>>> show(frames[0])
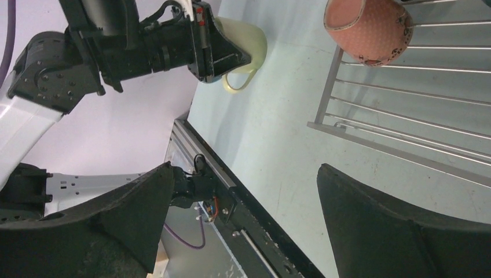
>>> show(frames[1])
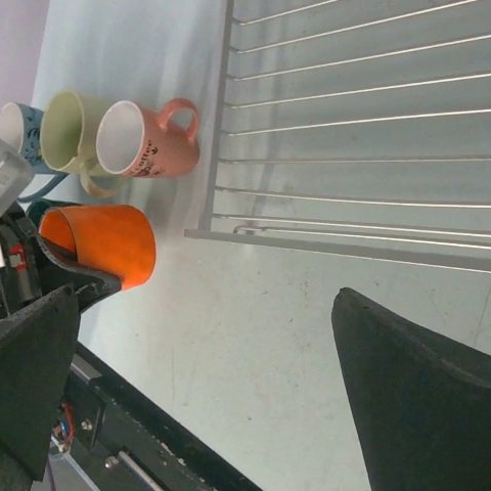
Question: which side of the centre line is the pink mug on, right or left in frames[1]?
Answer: Left

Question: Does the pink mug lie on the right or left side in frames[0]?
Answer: Right

